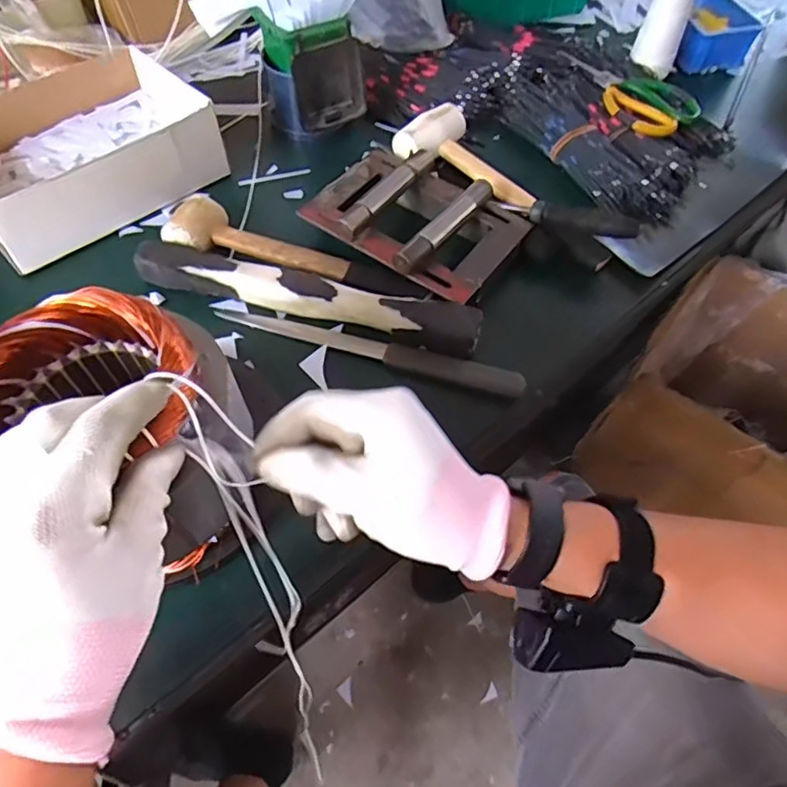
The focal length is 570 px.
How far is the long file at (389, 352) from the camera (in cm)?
50.9
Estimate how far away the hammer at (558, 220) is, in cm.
59.1
